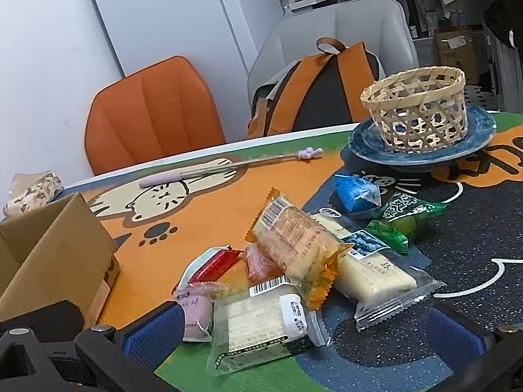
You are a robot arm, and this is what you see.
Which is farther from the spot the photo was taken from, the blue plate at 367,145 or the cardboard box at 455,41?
The cardboard box is deeper.

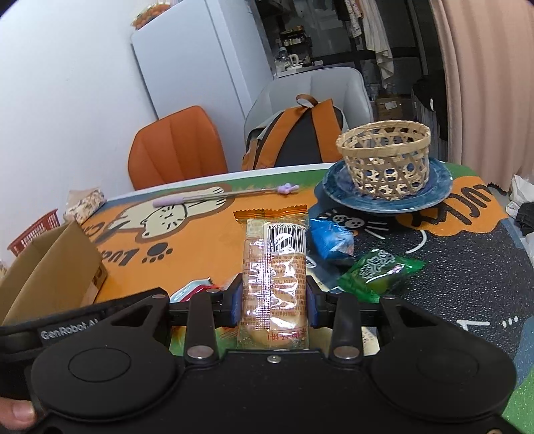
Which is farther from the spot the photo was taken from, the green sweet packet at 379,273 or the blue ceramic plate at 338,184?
The blue ceramic plate is deeper.

